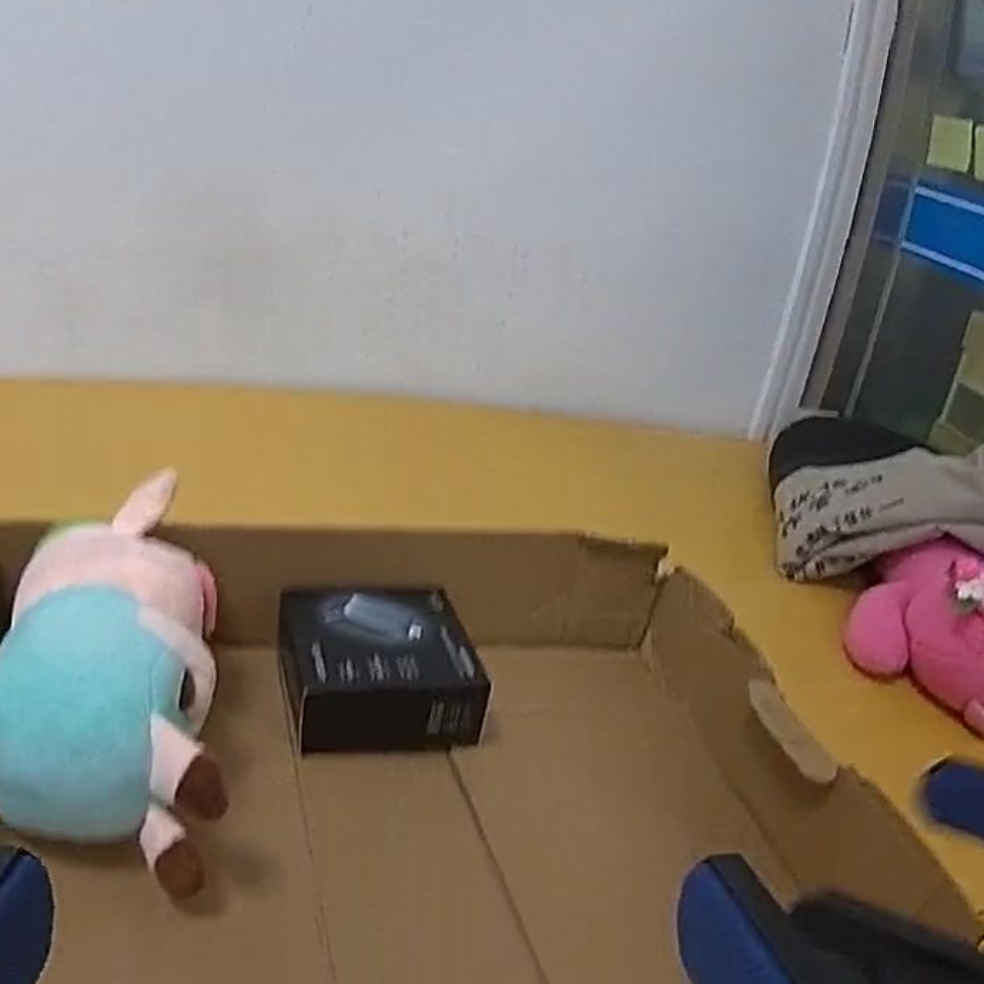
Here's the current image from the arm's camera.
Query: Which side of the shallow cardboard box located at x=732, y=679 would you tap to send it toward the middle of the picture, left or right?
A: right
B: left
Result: A: right
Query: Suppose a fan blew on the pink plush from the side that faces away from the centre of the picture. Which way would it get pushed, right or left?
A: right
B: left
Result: B: left
